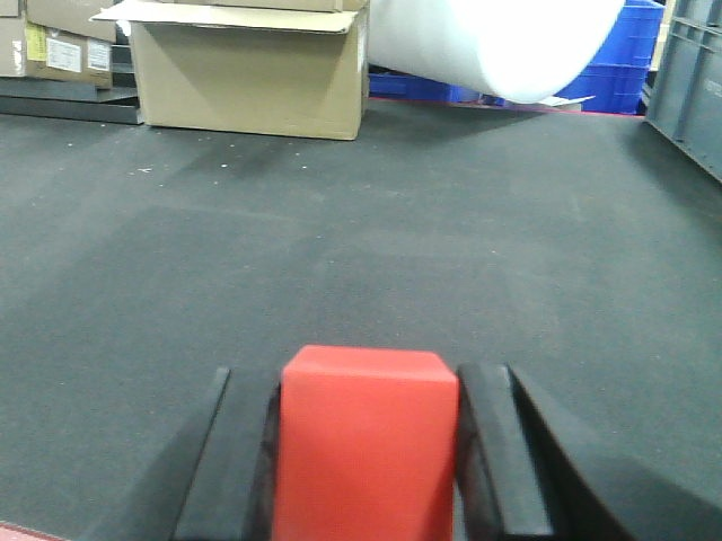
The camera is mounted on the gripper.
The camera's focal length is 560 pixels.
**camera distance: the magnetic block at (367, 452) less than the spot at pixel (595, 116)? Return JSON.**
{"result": true}

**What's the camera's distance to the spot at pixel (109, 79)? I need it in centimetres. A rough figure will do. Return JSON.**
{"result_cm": 137}

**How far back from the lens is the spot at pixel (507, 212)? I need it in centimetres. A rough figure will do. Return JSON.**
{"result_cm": 85}

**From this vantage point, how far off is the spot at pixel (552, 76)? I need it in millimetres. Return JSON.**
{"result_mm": 1244}

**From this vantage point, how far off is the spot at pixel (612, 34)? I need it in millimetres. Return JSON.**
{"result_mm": 1483}

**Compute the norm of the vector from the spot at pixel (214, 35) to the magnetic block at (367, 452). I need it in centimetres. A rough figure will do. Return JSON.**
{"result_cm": 111}

